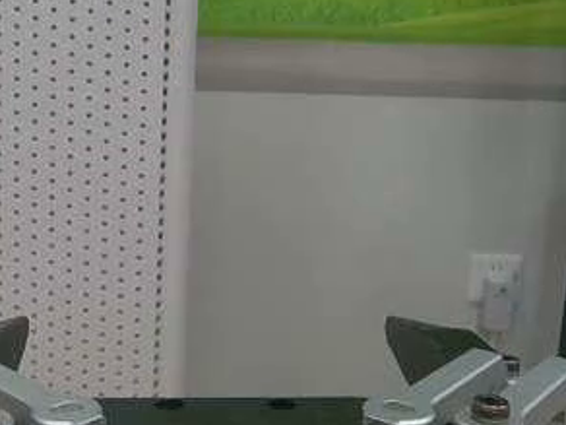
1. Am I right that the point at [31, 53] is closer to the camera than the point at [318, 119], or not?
Yes.
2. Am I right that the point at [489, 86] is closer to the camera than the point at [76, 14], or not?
No.
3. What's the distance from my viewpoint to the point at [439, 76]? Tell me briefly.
About 127 cm.
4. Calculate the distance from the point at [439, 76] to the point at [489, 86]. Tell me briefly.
Roughly 8 cm in a straight line.
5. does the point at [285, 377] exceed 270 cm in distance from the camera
No.
